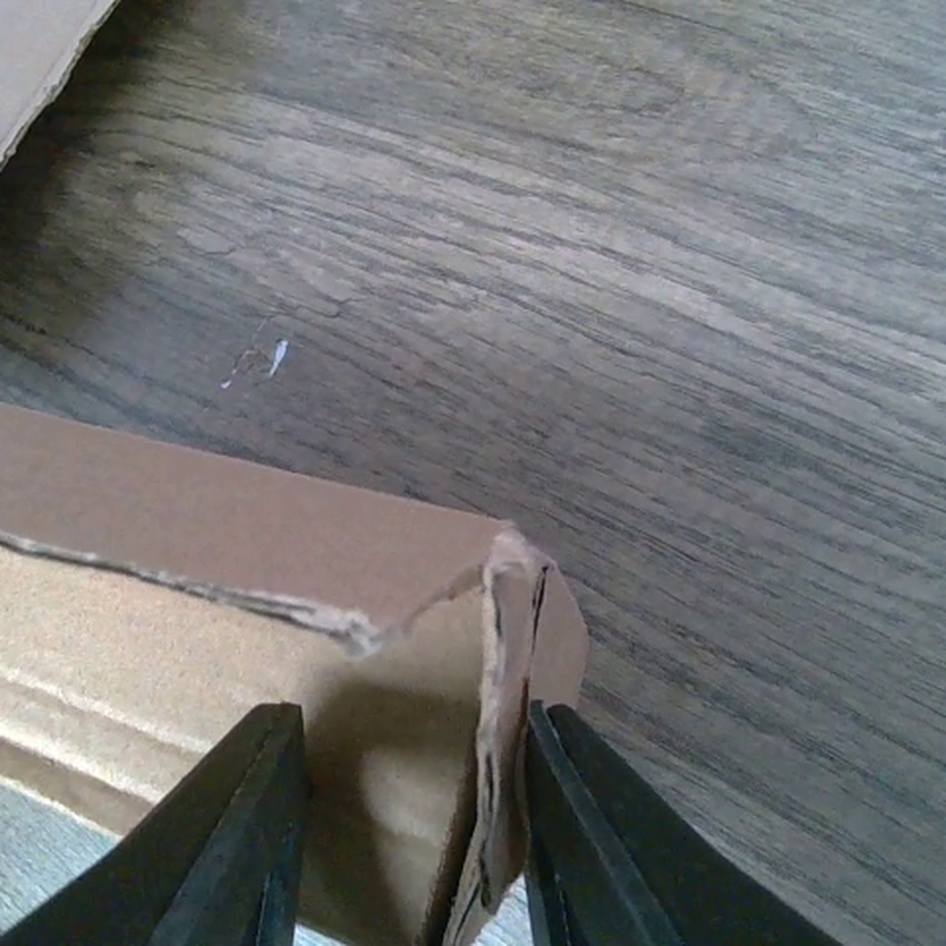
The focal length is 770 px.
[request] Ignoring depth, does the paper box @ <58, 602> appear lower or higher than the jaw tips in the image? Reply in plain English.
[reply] In the image, the paper box @ <58, 602> appears higher than the jaw tips.
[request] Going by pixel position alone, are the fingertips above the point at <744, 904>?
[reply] Yes.
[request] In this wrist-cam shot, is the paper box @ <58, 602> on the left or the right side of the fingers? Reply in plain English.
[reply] Left, no doubt.
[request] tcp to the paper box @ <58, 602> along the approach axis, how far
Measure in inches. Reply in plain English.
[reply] 0.7 in ahead.
